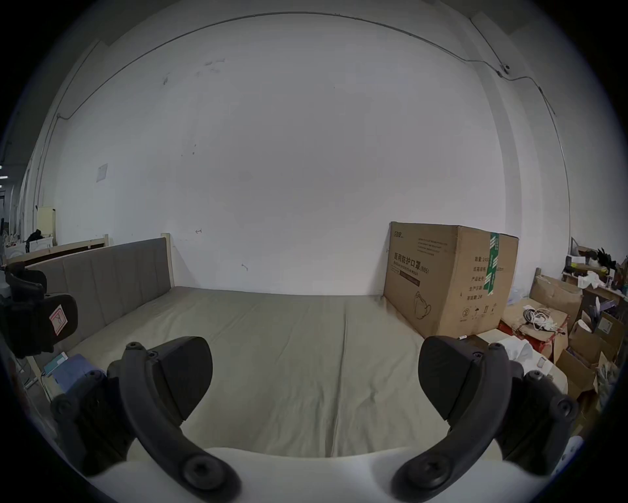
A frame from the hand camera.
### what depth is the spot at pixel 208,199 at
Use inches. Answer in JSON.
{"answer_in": 41.2}

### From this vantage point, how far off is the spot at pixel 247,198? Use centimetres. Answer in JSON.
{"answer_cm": 106.3}

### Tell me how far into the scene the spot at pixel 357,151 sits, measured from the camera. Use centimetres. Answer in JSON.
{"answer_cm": 105.0}

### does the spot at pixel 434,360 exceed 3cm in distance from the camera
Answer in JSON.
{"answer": true}

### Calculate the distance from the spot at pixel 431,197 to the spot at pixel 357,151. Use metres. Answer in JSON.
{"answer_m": 0.609}

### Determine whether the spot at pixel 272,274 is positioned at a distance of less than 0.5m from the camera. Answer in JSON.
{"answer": false}

